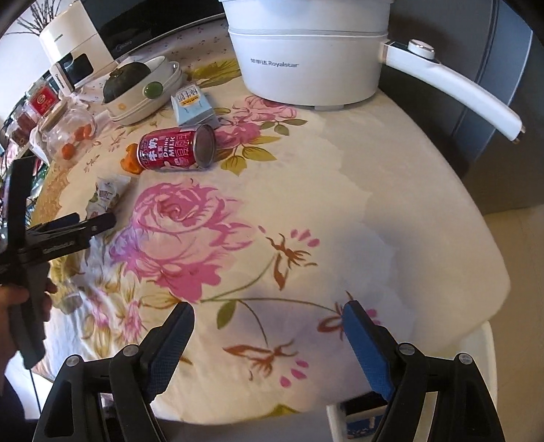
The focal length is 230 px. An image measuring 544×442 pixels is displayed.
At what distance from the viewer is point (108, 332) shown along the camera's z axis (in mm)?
173

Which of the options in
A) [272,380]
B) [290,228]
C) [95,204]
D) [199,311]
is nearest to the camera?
[272,380]

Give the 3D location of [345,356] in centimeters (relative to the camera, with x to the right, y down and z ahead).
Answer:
(5.6, 9.9, 13.9)

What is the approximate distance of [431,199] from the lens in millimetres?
193

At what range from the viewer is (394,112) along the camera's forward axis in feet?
0.868

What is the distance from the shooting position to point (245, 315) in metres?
0.165

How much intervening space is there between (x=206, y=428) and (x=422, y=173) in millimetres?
332

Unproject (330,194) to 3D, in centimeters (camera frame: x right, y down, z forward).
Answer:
(5.6, -2.6, 20.9)

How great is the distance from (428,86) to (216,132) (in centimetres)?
40.2

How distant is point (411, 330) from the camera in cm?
13.9

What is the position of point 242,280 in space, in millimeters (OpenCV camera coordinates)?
(-24, 49, 180)

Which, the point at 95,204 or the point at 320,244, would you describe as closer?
the point at 320,244

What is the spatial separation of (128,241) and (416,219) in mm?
306

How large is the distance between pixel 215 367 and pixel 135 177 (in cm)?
25.9

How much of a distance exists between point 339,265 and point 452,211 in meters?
0.145

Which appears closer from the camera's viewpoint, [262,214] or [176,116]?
[262,214]

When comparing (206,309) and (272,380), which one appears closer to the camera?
(272,380)

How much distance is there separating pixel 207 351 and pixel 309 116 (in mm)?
286

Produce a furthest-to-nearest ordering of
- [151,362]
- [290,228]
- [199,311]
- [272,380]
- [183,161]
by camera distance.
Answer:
[183,161] > [290,228] > [199,311] > [272,380] > [151,362]

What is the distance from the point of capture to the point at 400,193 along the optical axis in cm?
20.1

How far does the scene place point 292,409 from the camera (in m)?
0.124

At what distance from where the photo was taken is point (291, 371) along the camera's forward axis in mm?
139

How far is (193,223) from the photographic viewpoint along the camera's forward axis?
8.45 inches
